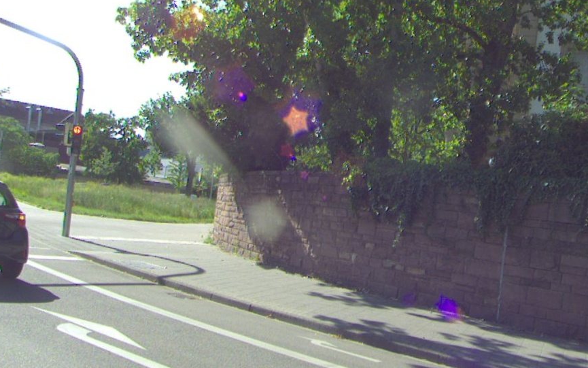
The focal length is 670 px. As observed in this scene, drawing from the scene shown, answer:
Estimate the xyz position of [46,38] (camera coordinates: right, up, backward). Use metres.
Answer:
(-6.71, 3.79, -19.16)

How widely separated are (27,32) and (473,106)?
39.3 ft

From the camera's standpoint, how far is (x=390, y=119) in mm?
15659

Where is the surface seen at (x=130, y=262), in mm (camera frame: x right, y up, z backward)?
(-3554, -1666, -14873)

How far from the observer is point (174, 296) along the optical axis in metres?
11.6

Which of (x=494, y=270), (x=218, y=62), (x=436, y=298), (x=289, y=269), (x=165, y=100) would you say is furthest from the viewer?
(x=165, y=100)

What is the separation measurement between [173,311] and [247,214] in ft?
31.3

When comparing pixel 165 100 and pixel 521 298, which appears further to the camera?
pixel 165 100

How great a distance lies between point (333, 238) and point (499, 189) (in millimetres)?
4520

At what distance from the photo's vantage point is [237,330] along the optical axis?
8.81 meters

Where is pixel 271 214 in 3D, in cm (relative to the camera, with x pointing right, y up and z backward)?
(-56, -77, -1758)

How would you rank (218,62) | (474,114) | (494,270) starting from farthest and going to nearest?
(474,114)
(218,62)
(494,270)

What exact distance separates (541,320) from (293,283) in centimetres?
526

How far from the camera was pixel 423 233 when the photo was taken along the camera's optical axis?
12502 mm

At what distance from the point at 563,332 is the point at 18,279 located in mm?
8669

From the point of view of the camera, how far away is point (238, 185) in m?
20.4

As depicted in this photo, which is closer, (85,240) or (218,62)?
(218,62)

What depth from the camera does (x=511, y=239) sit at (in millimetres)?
11093

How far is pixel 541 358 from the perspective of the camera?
873cm

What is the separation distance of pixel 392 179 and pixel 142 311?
5864mm

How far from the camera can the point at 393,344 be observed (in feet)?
29.1

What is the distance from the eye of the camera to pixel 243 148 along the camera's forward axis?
19.6 metres

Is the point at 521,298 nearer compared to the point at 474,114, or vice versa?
the point at 521,298
